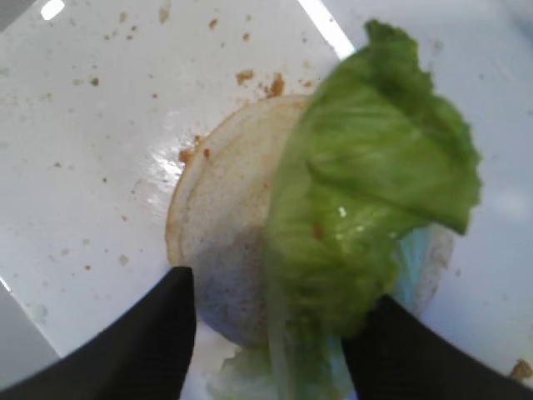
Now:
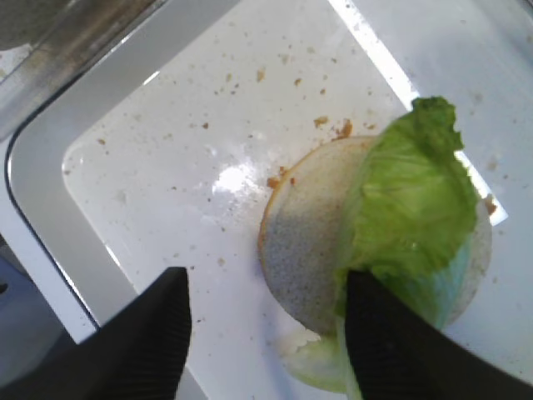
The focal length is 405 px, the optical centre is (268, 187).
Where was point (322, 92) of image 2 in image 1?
[245, 37]
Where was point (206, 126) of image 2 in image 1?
[95, 82]
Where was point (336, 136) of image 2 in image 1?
[264, 95]
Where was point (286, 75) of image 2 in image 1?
[199, 14]
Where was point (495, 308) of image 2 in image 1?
[458, 307]
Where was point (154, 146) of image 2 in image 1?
[28, 110]
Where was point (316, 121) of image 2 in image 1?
[238, 75]
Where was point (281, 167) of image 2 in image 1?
[196, 137]
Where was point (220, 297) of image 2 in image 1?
[124, 304]
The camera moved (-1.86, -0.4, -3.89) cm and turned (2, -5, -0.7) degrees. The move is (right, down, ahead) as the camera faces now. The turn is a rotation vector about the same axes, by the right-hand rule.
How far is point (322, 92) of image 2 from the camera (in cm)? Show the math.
In image 1: (245, 37)
Lens distortion: small
Without the rotation = (245, 37) rotated by (-2, 5, 0.7) degrees = (282, 53)
Parallax in x = 282 - 322 = -40 px
Pixels from centre = 282 - 268 = 14 px
Depth = (focal length × move right - pixels from centre × move ahead) / parallax = (405 × (-1.86) - 14 × (-3.89)) / (-40) = (-753.3 - (-54.46)) / (-40) = -698.84 / (-40) = 17.5 cm
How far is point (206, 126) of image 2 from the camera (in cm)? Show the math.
In image 1: (95, 82)
Lens distortion: small
Without the rotation = (95, 82) rotated by (-2, 5, 0.7) degrees = (138, 98)
Parallax in x = 138 - 206 = -68 px
Pixels from centre = 138 - 268 = -130 px
Depth = (focal length × move right - pixels from centre × move ahead) / parallax = (405 × (-1.86) - (-130) × (-3.89)) / (-68) = (-753.3 - 505.7) / (-68) = -1259 / (-68) = 18.5 cm
